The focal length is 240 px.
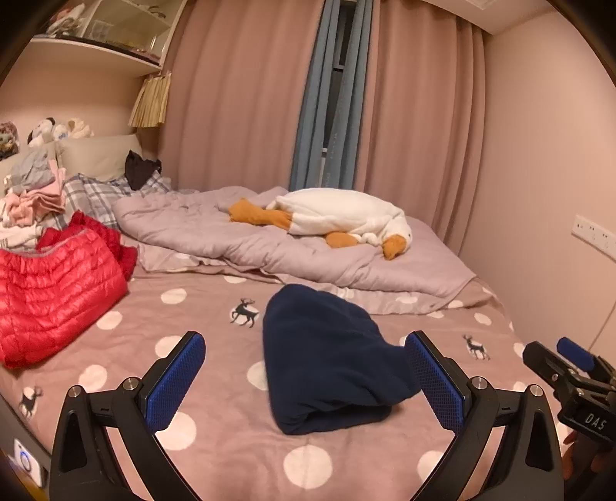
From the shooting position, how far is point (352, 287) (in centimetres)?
70.0

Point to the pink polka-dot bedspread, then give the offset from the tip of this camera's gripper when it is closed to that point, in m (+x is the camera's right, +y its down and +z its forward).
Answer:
(216,308), offset (-0.217, 0.069, 0.402)

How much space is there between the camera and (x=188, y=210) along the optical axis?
3.312 feet

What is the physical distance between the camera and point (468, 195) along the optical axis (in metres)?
1.328

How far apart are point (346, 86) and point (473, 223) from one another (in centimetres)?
124.6

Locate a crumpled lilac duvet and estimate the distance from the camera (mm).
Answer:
(270, 243), 735 mm

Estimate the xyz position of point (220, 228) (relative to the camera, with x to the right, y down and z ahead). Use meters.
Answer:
(-0.333, -0.141, 0.865)

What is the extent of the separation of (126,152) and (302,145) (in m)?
1.105

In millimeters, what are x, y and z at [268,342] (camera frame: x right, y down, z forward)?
(-63, 126, 373)

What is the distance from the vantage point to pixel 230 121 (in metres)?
1.272

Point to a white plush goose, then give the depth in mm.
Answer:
[339,220], 851 mm

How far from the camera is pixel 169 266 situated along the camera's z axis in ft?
2.150

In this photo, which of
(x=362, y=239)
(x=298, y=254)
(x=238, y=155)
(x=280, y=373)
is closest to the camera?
(x=280, y=373)

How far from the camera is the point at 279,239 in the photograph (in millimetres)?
769

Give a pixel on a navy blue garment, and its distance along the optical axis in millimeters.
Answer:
(327, 358), 317 millimeters

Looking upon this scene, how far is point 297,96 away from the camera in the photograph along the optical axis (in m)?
1.194

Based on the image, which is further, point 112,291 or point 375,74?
point 375,74

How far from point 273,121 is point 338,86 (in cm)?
48.3

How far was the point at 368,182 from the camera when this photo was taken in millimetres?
1379

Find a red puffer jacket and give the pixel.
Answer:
(50, 285)

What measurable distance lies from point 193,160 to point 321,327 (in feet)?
4.971

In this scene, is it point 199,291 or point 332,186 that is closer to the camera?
point 199,291
